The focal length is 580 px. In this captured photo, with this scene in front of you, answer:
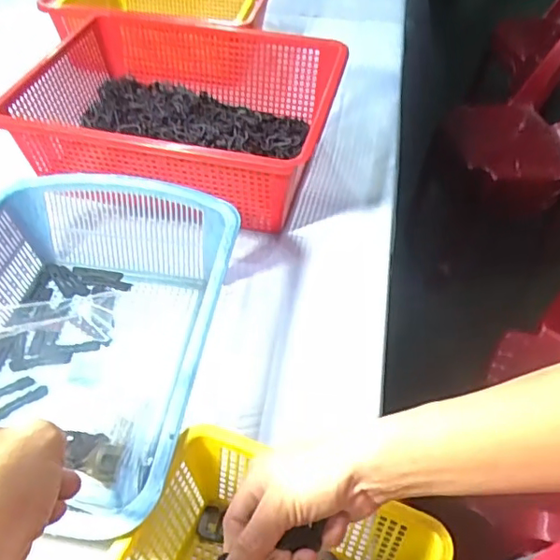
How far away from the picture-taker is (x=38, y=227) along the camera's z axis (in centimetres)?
64.3

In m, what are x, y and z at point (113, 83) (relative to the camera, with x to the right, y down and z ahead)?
(-0.248, -0.293, 0.865)

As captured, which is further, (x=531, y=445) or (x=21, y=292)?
(x=21, y=292)

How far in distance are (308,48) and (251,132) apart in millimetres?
138

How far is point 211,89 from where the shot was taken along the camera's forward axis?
2.892 ft

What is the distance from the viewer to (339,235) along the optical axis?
0.75 meters

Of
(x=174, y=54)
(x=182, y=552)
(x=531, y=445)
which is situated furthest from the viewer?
(x=174, y=54)

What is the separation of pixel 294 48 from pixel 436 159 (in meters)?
0.86

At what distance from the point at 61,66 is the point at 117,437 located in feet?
1.89

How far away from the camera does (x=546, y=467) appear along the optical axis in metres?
0.31

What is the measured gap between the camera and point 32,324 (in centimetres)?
60.2

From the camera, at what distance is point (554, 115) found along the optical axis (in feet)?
5.61

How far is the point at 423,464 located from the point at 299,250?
39.9 cm

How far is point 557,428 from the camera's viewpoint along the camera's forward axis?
1.014 ft

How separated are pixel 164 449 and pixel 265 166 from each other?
316 millimetres

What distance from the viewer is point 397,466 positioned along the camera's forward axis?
1.087 ft

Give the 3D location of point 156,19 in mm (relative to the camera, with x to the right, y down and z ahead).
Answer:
(-179, -379, 843)

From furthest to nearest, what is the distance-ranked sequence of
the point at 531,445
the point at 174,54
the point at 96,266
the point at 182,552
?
the point at 174,54 → the point at 96,266 → the point at 182,552 → the point at 531,445

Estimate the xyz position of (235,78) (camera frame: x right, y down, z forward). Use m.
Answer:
(-0.067, -0.298, 0.862)

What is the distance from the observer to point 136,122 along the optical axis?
815 mm

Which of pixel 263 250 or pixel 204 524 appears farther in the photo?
pixel 263 250

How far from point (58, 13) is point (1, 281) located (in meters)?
0.54
